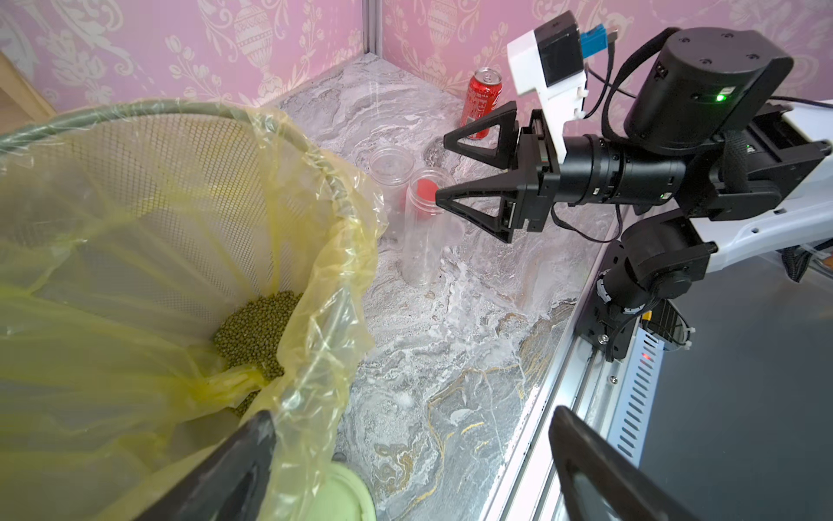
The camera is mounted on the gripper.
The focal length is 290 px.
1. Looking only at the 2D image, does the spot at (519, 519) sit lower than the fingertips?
Yes.
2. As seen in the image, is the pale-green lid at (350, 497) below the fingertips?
Yes.
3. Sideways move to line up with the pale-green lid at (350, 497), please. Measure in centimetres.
Should be 4.5 cm to the left.
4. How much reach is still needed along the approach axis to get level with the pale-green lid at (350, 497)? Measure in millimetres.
The pale-green lid at (350, 497) is 52 mm ahead.
